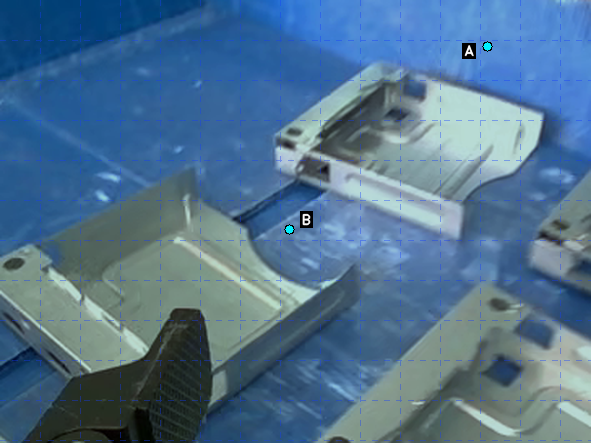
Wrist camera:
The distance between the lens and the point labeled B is 14.2 inches.
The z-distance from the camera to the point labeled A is 17.3 inches.
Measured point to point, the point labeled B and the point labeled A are 7.3 inches apart.
